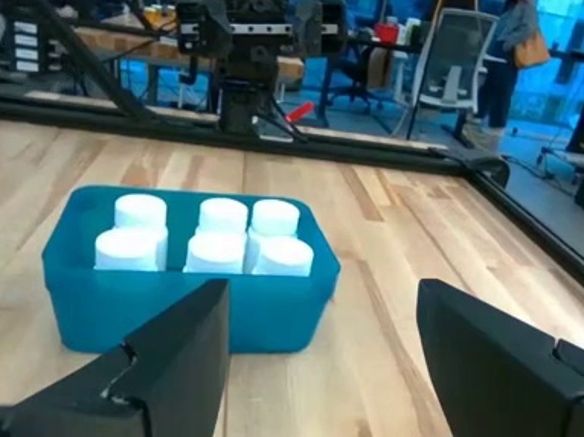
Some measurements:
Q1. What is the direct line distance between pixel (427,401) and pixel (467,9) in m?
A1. 3.74

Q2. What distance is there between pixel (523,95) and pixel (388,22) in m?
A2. 1.53

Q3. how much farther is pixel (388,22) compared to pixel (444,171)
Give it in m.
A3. 3.49

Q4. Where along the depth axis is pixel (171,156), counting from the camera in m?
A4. 0.66

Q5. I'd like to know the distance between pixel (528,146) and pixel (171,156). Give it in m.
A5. 4.78

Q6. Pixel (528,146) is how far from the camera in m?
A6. 4.74

